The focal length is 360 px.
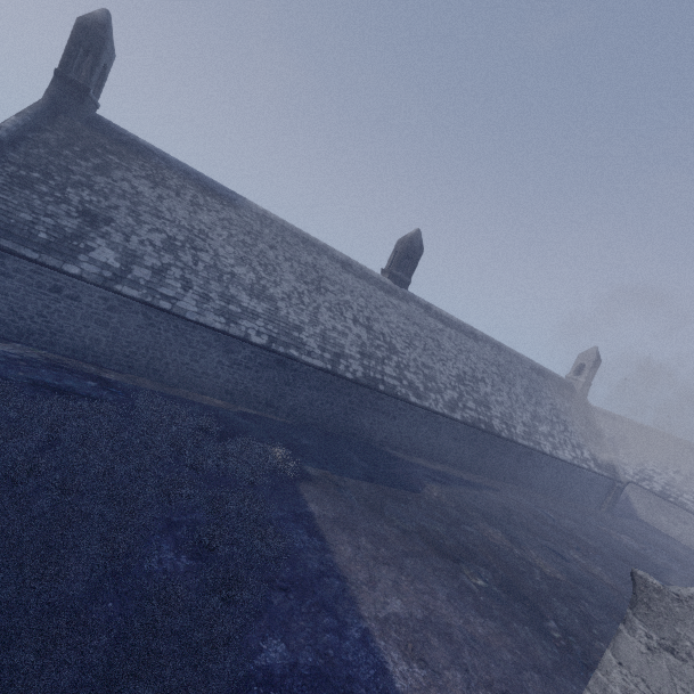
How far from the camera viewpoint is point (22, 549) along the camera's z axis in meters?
5.20

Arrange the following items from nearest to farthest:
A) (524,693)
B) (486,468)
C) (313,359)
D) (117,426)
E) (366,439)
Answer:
(524,693), (117,426), (313,359), (366,439), (486,468)

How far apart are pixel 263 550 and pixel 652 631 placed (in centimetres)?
709

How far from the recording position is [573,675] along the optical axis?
330 inches

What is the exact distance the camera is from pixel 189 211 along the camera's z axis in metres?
17.1

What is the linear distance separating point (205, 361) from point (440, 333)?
16264 millimetres

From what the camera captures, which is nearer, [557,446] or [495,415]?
[495,415]

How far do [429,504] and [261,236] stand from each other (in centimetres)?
1519

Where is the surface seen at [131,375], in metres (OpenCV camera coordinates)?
(-8.21, 1.09, 13.91)

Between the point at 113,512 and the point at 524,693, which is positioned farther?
the point at 524,693

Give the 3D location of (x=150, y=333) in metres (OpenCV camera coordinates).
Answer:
(-7.48, -0.52, 13.94)

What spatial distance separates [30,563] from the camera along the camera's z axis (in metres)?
4.94

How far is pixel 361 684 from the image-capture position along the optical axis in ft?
19.2

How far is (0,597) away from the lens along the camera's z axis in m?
4.51

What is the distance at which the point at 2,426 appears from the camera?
24.2 ft

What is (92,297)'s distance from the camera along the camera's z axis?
1296 cm

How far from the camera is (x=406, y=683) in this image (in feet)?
20.5

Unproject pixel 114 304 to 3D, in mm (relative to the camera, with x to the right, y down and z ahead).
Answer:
(-8430, -1524, 13265)

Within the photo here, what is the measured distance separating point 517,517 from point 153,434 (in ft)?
56.2

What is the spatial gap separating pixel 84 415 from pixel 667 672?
1291 cm

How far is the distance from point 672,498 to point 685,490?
1673mm

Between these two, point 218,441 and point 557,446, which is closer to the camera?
point 218,441

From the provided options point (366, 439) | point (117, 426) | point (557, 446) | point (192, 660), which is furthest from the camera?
point (557, 446)
